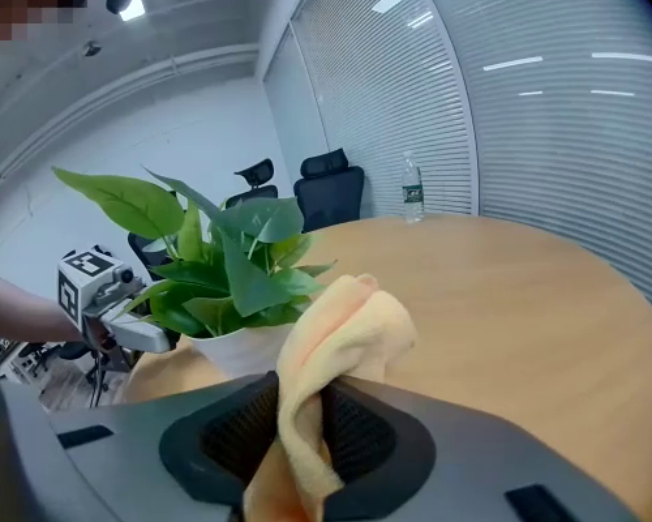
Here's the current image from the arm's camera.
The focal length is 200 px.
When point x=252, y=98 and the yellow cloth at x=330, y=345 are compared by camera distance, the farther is point x=252, y=98.
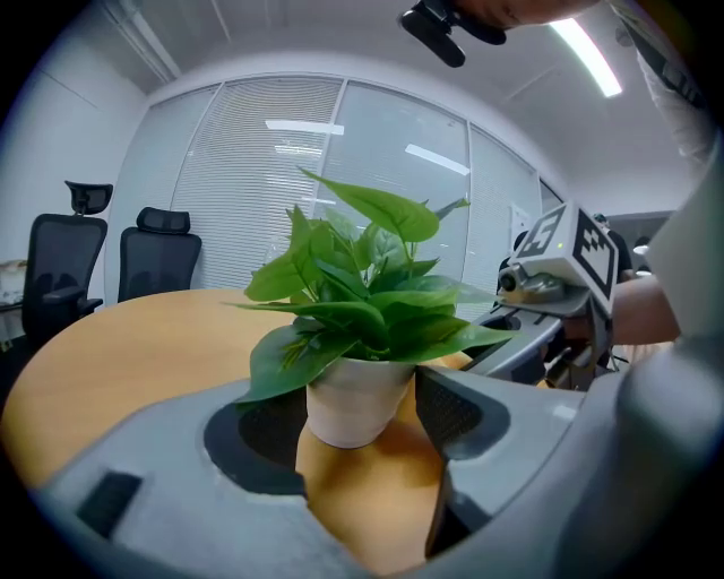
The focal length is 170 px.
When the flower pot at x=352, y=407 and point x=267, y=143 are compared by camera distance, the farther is point x=267, y=143.
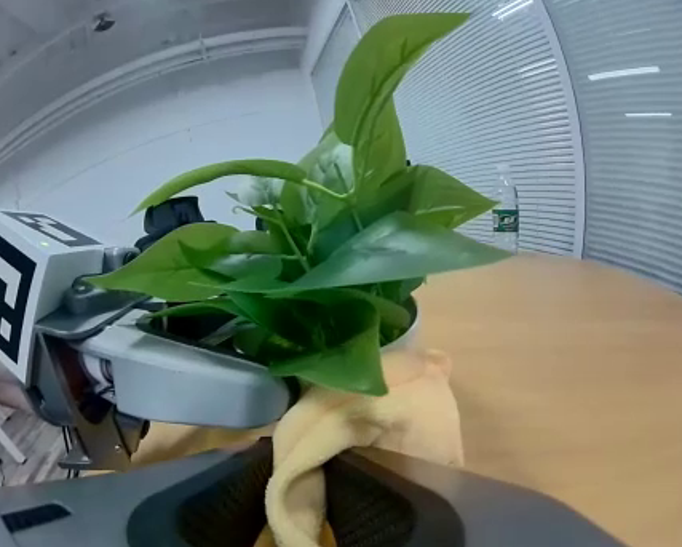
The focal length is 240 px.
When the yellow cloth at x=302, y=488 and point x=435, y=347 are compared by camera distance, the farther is point x=435, y=347.
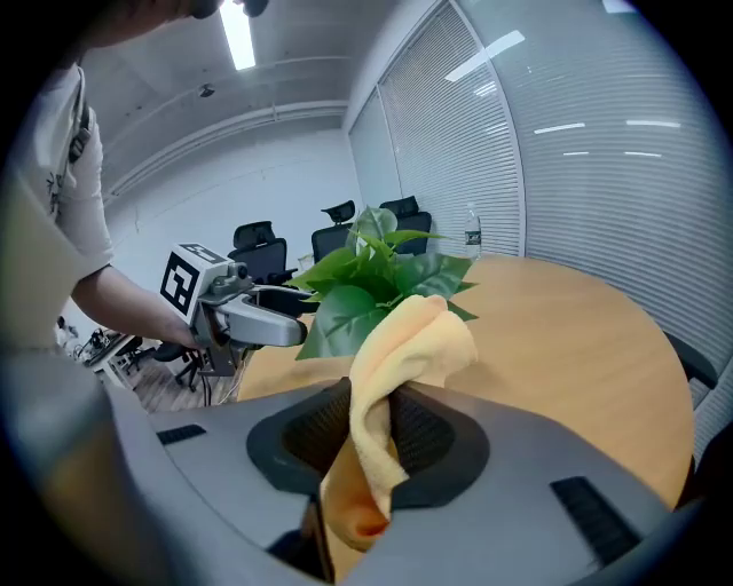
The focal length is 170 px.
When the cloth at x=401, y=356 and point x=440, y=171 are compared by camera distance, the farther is point x=440, y=171.
